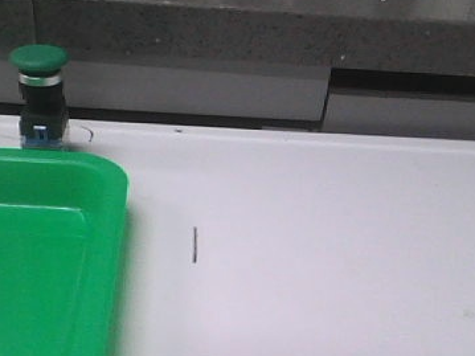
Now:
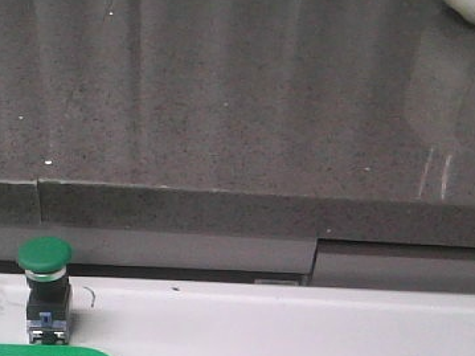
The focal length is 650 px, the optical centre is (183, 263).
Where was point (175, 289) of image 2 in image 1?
[178, 131]
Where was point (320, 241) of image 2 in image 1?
[333, 73]
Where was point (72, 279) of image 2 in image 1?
[69, 120]
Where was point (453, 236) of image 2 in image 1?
[474, 63]
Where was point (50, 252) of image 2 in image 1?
[46, 53]
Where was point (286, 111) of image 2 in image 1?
out of view
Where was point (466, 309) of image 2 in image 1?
out of view
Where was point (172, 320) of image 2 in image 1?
[175, 154]
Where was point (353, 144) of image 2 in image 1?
out of view
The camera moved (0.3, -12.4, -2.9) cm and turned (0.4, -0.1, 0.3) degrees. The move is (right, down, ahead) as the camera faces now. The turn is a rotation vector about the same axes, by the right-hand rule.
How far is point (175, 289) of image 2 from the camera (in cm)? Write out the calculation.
In image 1: (178, 131)
Lens distortion: small
With the camera's turn undone = (178, 131) rotated by (-0.4, 0.1, -0.3) degrees = (178, 136)
Disparity in y = 136 - 289 = -153 px
Pixels from centre = 136 - 263 = -127 px
Depth = (focal length * move down - pixels from centre * move ahead) / disparity = (650 * (-12.4) - (-127) * (-2.9)) / (-153) = (-8060 - 368.3) / (-153) = -8428.3 / (-153) = 55.1 cm
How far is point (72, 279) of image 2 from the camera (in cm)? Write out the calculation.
In image 1: (69, 120)
Lens distortion: small
With the camera's turn undone = (69, 120) rotated by (-0.4, 0.1, -0.3) degrees = (70, 125)
Disparity in y = 125 - 279 = -154 px
Pixels from centre = 125 - 263 = -138 px
Depth = (focal length * move down - pixels from centre * move ahead) / disparity = (650 * (-12.4) - (-138) * (-2.9)) / (-154) = (-8060 - 400.2) / (-154) = -8460.2 / (-154) = 54.9 cm
